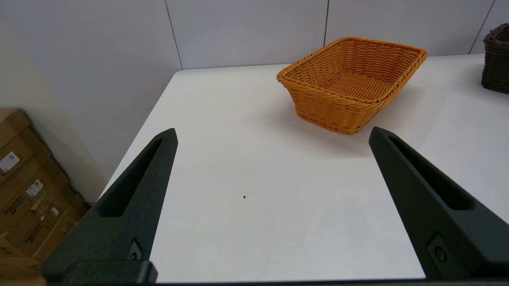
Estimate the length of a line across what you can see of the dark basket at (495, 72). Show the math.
Real size ≈ 13.3 cm
Opposite edges: (495, 28), (495, 90)
Apparent size = 90 - 28 = 62 px
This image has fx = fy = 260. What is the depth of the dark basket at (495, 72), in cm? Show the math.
Depth = focal length * real size / apparent size = 260 * 13.3 / 62 = 55.8 cm
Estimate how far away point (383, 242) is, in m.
0.304
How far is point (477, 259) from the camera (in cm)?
6.3
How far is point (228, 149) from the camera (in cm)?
44.7
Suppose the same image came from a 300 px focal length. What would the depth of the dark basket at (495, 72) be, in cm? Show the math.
Depth = focal length * real size / apparent size = 300 * 13.3 / 62 = 64.4 cm
